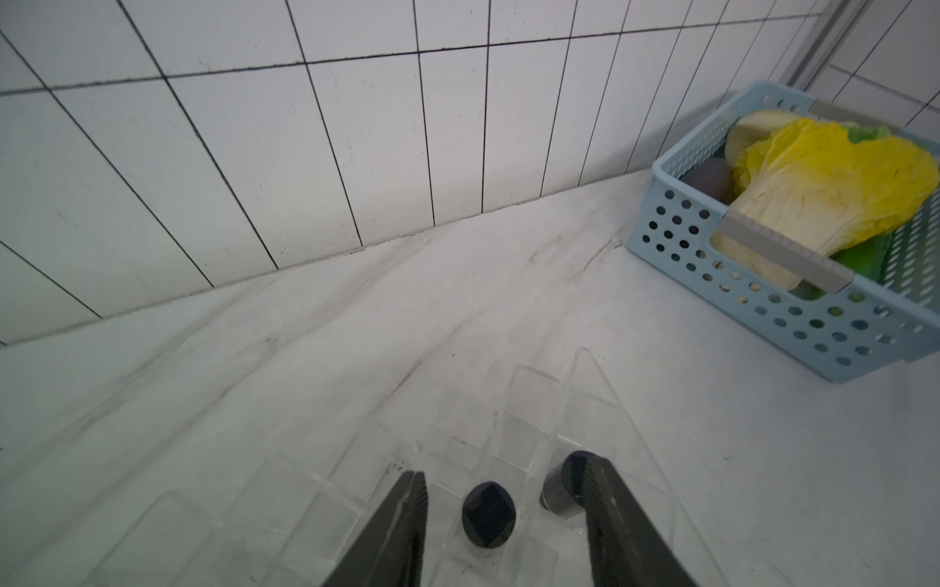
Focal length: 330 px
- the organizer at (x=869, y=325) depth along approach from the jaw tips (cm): 11.4
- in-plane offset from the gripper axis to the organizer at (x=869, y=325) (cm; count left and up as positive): -24.1, -2.1
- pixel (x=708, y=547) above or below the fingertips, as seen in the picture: below
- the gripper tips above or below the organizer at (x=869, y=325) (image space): below
